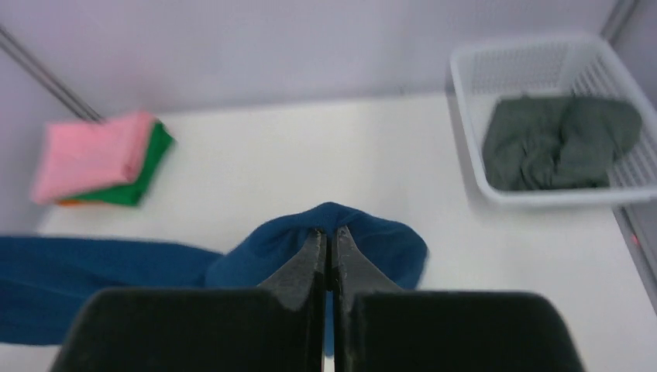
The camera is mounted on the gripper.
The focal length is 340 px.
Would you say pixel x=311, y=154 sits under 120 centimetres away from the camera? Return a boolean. true
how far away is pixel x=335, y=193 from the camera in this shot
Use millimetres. Roughly 638 millimetres.
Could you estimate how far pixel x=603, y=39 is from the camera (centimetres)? It's about 60.0 centimetres away.
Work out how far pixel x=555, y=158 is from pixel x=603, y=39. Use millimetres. About 259 millimetres.
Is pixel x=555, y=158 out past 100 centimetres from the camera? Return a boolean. false
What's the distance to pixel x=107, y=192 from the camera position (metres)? 0.682 metres or so.
